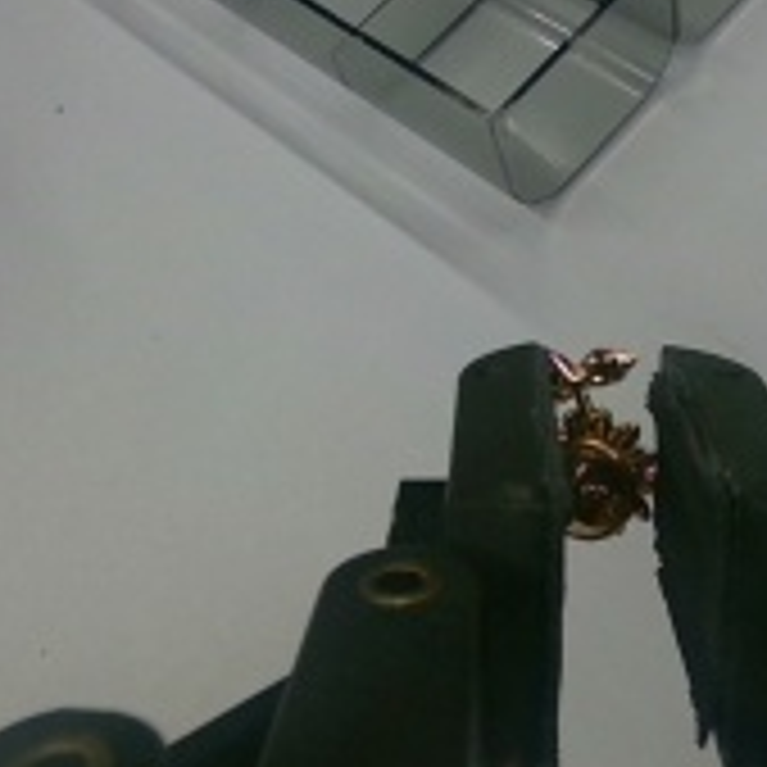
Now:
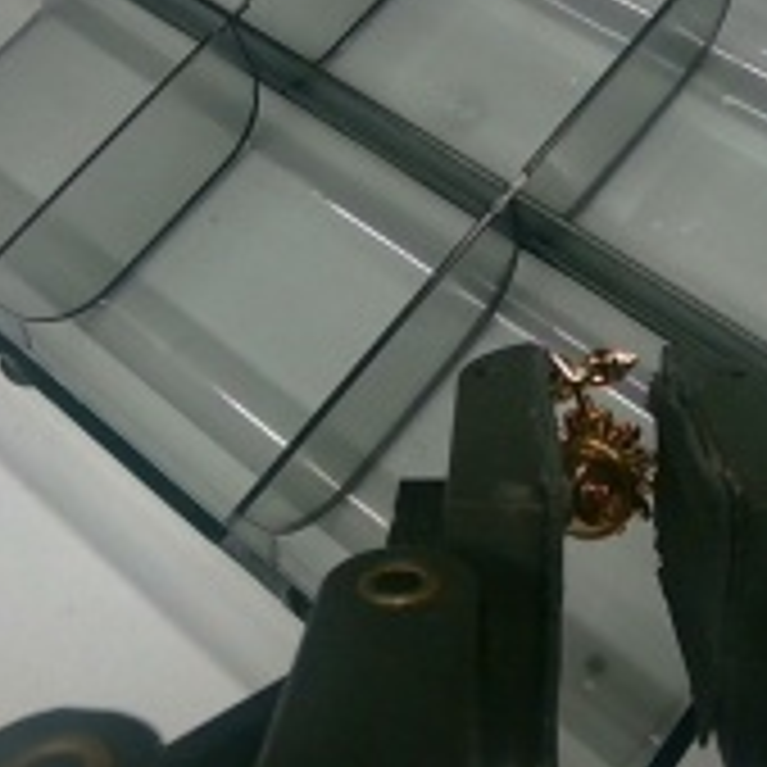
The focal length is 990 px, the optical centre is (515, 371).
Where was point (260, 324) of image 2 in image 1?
[350, 8]
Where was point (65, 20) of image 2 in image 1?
out of view
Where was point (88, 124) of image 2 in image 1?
out of view
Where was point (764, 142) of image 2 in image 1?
out of view
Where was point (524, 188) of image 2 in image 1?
out of view
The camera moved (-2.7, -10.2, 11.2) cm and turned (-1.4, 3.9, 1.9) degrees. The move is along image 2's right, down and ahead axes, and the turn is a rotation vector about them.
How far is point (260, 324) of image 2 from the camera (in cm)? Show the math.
In image 1: (350, 8)
Lens distortion: small
With the camera's turn undone = (350, 8) rotated by (1.4, -3.9, -1.9) degrees = (265, -18)
Shift in y = -18 - 324 = -342 px
Pixels from centre = -18 - 371 = -389 px
Depth = (focal length × move down - pixels from centre × move ahead) / shift = (990 × (-10.2) - (-389) × 11.2) / (-342) = (-10098 - (-4356.8)) / (-342) = -5741.2 / (-342) = 16.8 cm
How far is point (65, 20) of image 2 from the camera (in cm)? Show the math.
In image 1: out of view, so can't triangulate
Depth by eye ≈ 20.0 cm
